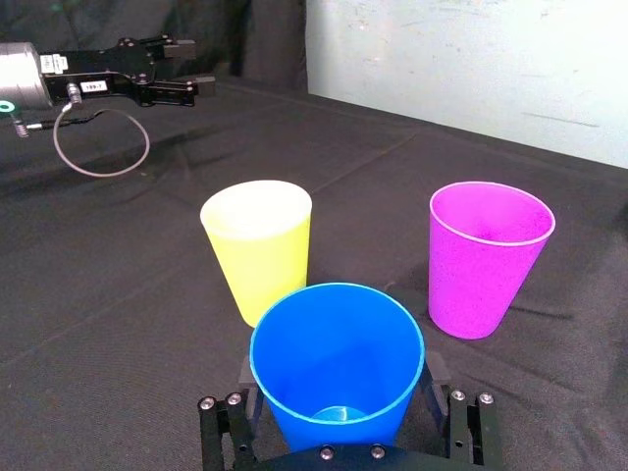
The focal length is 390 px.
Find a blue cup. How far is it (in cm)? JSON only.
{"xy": [339, 350], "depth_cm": 18.0}
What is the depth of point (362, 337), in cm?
17.5
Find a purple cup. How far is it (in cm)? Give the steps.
Position in the image: (492, 230)
Endpoints: (490, 333), (493, 183)
Apparent span = sqrt((493 - 490)^2 + (333 - 183)^2) = 150 px
Actual span: about 9.2 cm
Depth = focal length * actual span / apparent span = 390 * 9.2 / 150 = 23.9 cm
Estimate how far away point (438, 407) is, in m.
0.15
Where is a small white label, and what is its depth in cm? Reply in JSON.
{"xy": [88, 87], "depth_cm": 35.8}
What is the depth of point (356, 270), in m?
0.30
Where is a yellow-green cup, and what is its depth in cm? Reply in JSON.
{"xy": [256, 221], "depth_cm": 25.5}
